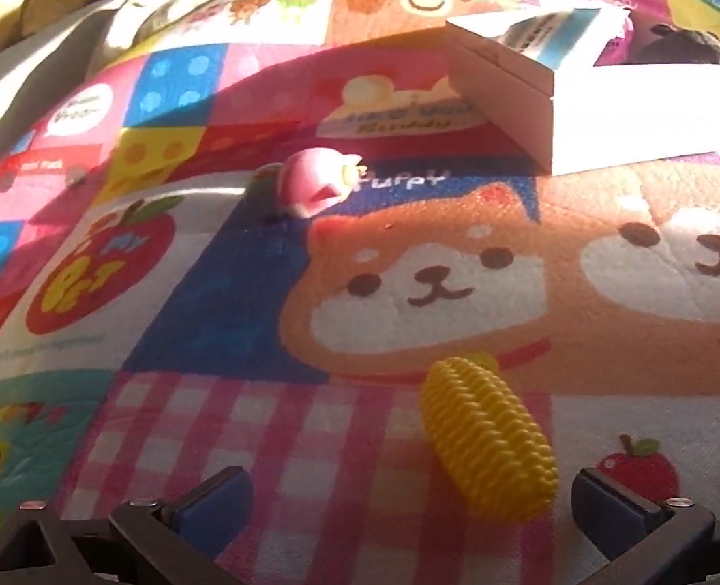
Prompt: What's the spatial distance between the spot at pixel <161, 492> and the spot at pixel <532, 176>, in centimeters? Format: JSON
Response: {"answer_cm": 26.3}

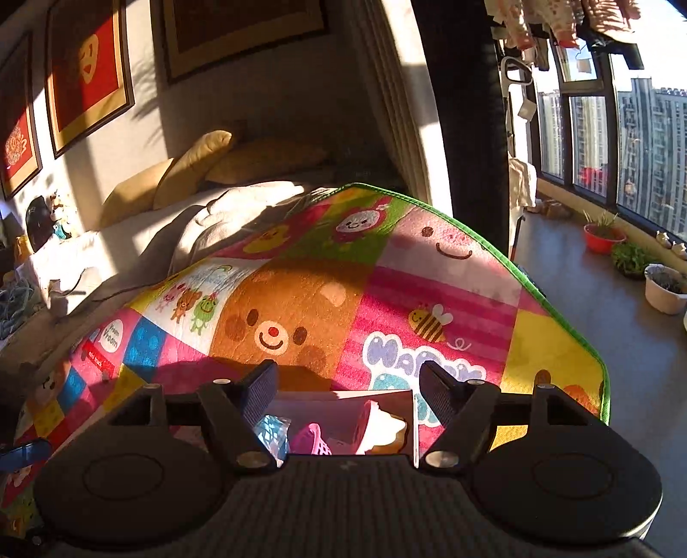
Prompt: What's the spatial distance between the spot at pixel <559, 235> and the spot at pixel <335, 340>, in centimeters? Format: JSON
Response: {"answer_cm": 234.4}

